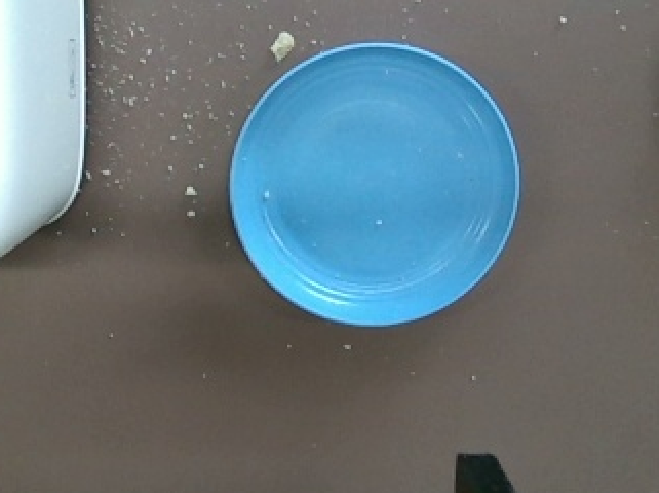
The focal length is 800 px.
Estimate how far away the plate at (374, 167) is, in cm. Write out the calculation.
Actual size ~ 19.7 cm
Opposite edges: (230, 184), (518, 184)
Size in pixels = 518 - 230 = 288 px
Distance = focal length * actual size / size in pixels = 800 * 19.7 / 288 = 54.7 cm
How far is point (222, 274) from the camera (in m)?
0.58
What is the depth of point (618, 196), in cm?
56.6
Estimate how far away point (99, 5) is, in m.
0.55
